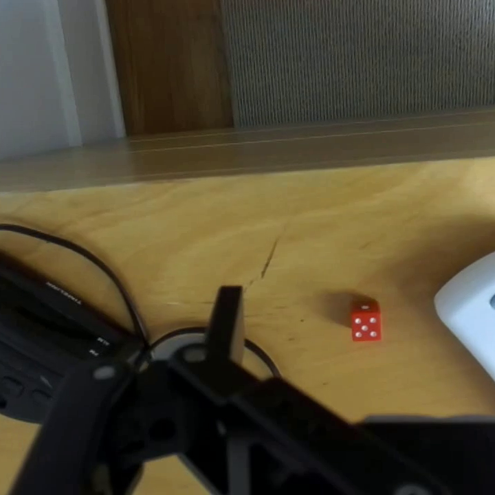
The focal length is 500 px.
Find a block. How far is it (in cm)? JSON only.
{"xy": [366, 323], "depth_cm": 25.1}
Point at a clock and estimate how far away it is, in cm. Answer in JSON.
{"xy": [23, 337], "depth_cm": 23.8}
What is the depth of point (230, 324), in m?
0.131
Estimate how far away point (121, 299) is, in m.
0.273
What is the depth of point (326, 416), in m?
0.088
